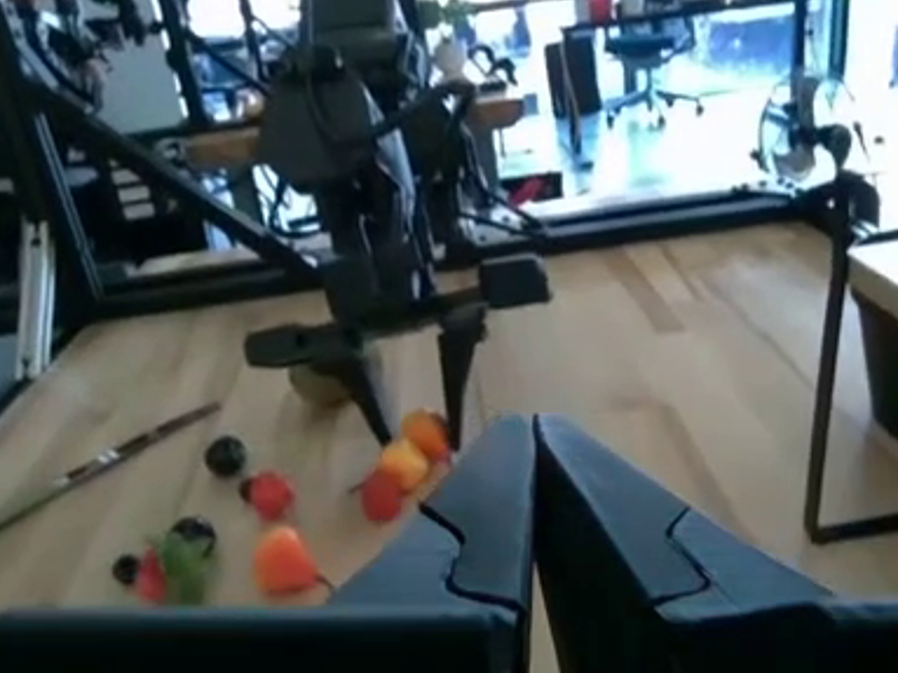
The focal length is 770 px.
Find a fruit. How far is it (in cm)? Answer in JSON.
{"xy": [284, 570], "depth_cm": 36.9}
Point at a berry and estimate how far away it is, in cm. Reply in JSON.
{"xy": [228, 453], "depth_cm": 47.4}
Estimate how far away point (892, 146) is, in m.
3.489
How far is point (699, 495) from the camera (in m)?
0.405
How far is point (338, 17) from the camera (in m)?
0.440
